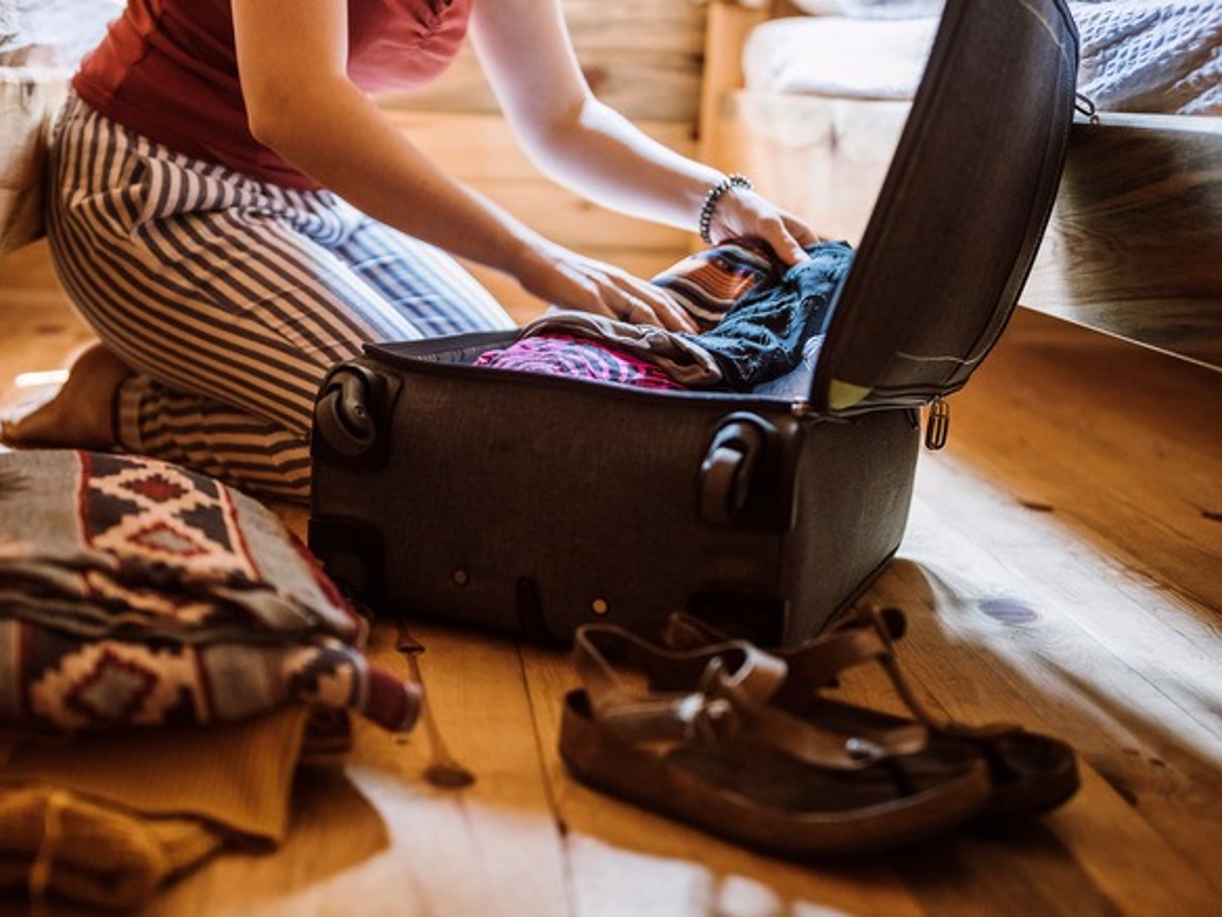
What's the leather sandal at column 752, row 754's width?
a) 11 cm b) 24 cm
a
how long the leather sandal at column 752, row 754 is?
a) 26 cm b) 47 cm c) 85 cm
a
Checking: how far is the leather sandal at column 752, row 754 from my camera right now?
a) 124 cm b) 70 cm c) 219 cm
a
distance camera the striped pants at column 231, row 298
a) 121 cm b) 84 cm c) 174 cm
c
